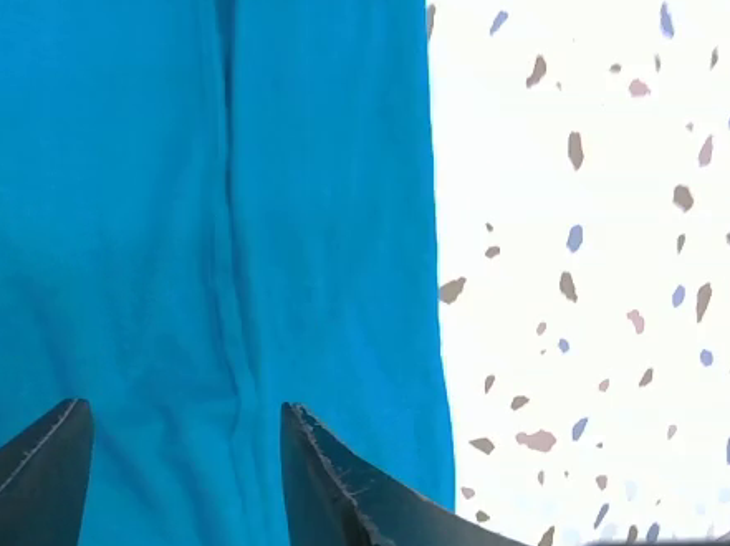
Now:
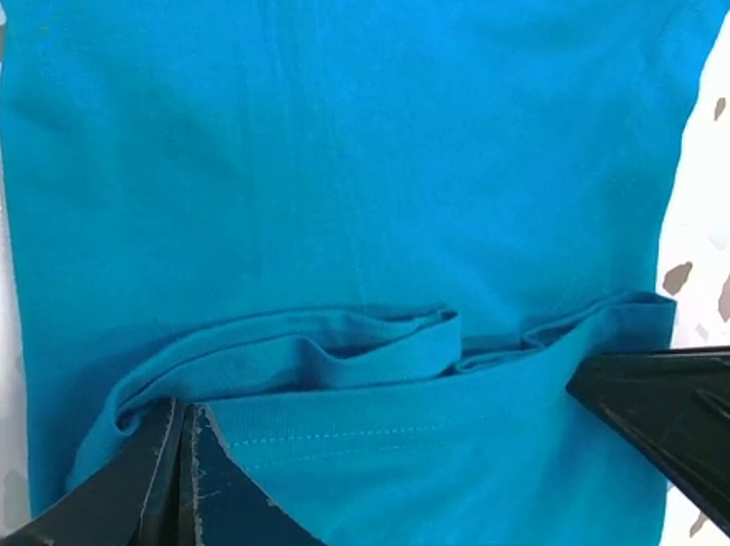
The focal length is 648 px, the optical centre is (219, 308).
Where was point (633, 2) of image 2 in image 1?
out of view
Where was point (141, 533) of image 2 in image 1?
on the gripper
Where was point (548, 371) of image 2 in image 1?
out of view
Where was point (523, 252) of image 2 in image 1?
out of view
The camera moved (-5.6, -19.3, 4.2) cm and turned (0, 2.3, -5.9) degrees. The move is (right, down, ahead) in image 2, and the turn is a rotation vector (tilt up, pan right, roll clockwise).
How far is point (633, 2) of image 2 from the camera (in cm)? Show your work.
In image 1: out of view, so can't triangulate
Depth ≈ 20.4 cm
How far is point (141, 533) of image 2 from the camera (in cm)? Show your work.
In image 1: it moves with the camera, so can't triangulate
Depth ≈ 7.7 cm
